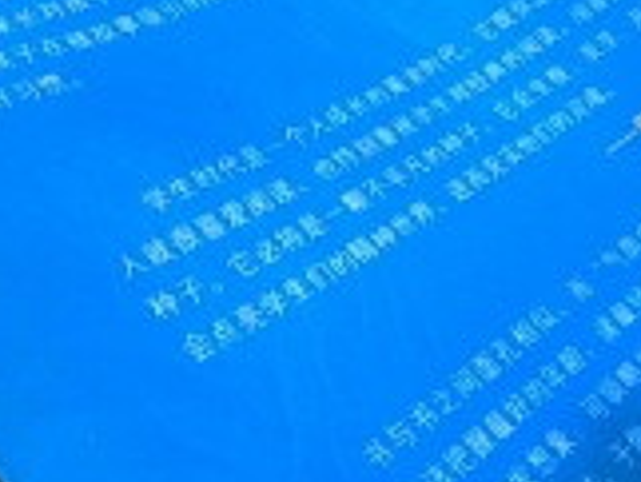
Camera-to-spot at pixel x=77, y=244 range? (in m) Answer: roughly 0.084 m
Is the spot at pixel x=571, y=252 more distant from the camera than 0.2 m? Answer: no
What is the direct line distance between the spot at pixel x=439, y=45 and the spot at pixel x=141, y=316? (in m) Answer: roughly 0.057 m
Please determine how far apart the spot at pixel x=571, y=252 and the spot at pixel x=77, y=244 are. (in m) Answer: roughly 0.055 m
